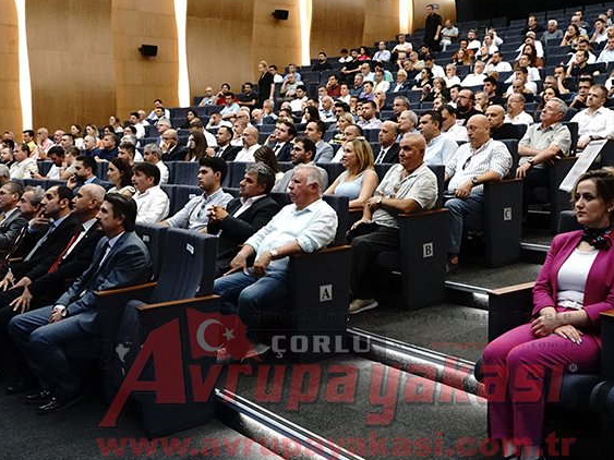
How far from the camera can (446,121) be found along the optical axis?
15.1ft

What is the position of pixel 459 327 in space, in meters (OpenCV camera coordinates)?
(0.63, 0.40, 2.85)

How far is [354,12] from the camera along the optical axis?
12558mm

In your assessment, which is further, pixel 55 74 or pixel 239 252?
pixel 55 74

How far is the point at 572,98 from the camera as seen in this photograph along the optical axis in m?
5.13

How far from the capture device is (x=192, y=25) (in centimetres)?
1037

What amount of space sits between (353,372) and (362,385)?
120 millimetres

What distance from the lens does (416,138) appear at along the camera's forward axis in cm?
322

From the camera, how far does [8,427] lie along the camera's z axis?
2494 millimetres

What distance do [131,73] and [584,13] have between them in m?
6.85

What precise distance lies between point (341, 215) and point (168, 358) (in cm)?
99

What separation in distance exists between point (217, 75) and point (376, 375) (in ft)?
29.0

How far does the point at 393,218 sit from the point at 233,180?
1.65 meters

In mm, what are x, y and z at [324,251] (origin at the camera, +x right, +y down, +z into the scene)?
(71, 84, 2764)

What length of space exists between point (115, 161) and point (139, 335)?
202 cm

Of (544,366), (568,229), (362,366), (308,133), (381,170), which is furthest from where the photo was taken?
(308,133)

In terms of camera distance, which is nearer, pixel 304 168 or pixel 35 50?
pixel 304 168

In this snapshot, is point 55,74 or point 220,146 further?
point 55,74

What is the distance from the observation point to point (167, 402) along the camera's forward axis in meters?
2.35

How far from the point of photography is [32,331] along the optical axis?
8.63 feet

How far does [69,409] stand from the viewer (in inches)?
103

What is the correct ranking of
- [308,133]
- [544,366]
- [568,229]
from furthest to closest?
[308,133], [568,229], [544,366]

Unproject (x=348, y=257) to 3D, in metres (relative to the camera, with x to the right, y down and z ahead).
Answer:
(0.17, 0.11, 2.86)
